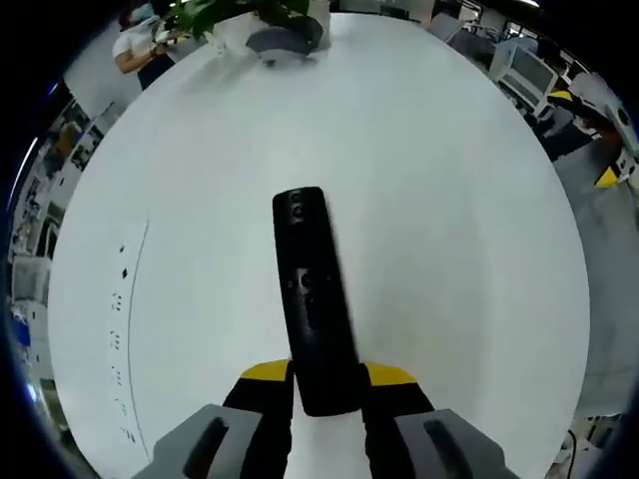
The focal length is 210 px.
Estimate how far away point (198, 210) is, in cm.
16.4
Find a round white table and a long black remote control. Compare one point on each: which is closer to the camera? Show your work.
Round white table: pixel (449, 200), depth ≈ 16.0 cm
Long black remote control: pixel (309, 299), depth ≈ 11.2 cm
Comparison: 11.2 < 16.0
Answer: long black remote control
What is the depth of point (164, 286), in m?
0.144
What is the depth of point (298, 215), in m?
0.125
